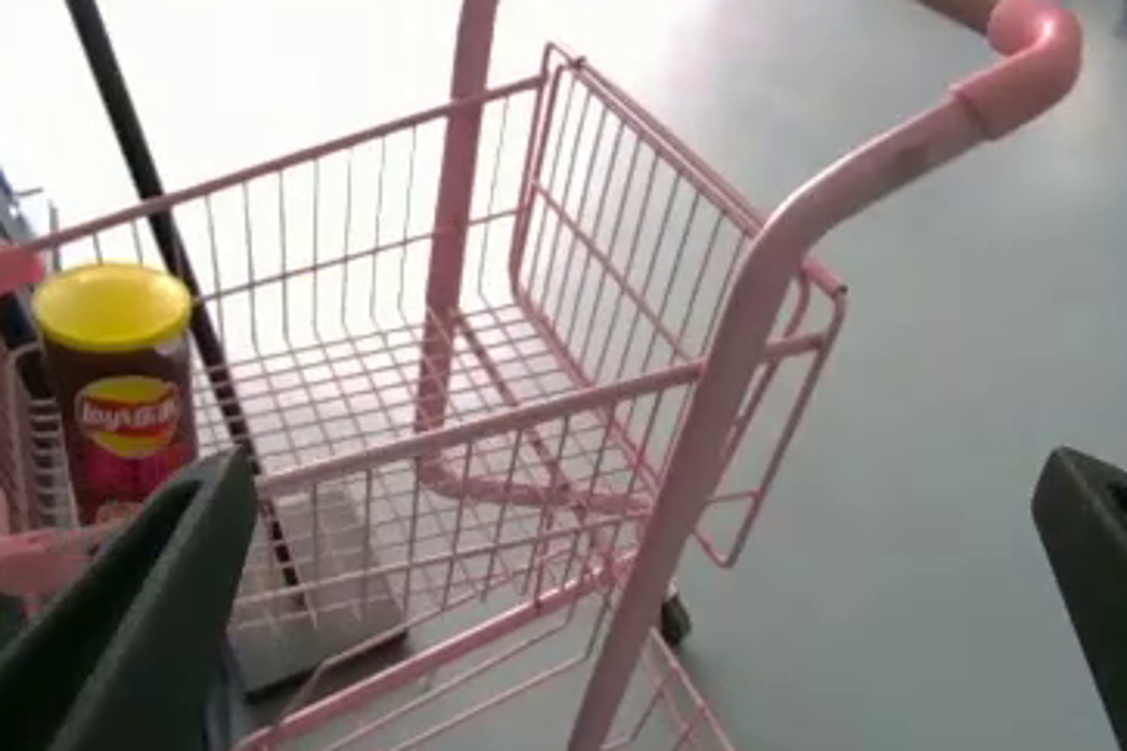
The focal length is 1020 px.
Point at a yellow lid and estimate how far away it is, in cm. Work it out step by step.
Position in the image: (113, 305)
Opposite edges: (35, 308), (187, 308)
Size in the image = 187 − 35 = 152 px
Actual size ≈ 6.7 cm
Distance = focal length × actual size ÷ size in the image = 1020 × 6.7 ÷ 152 = 45.0 cm
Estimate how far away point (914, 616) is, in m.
1.401
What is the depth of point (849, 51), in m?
2.765
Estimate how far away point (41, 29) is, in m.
2.586
